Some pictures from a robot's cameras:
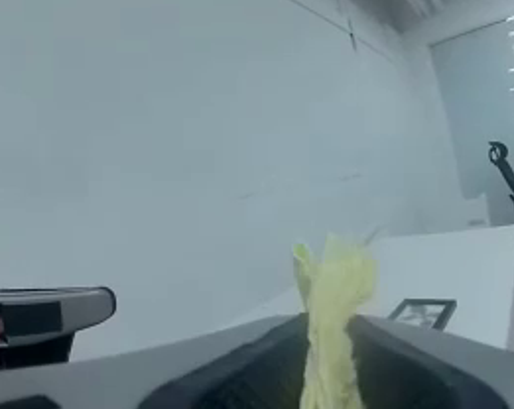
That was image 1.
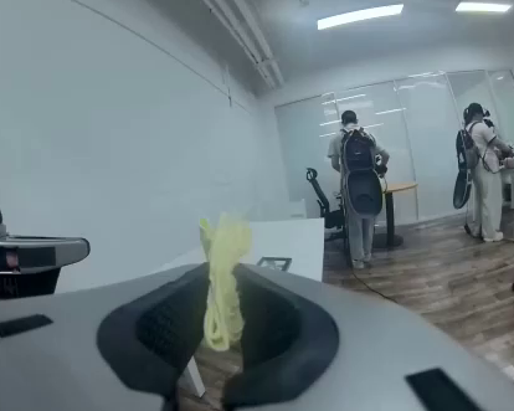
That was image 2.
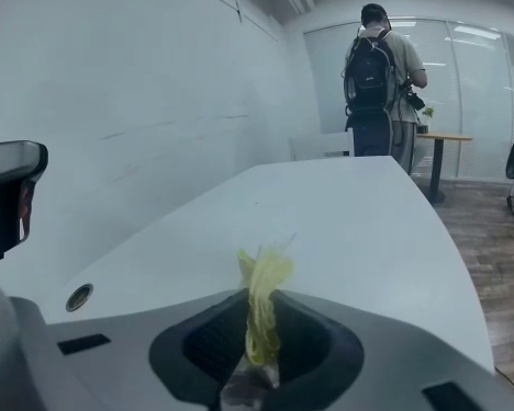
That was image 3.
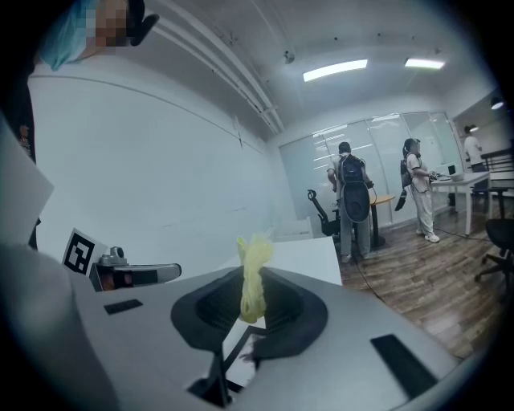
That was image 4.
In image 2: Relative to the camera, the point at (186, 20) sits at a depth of 1215 mm.
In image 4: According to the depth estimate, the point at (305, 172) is 2443 mm from the camera.
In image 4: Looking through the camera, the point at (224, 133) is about 1380 mm away.
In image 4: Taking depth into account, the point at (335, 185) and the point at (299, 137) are 1590 mm apart.
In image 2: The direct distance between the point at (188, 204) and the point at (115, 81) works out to 893 mm.
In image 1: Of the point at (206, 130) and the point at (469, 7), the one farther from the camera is the point at (469, 7).
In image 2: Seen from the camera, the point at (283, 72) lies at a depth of 2781 mm.
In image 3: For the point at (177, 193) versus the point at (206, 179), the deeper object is the point at (206, 179).
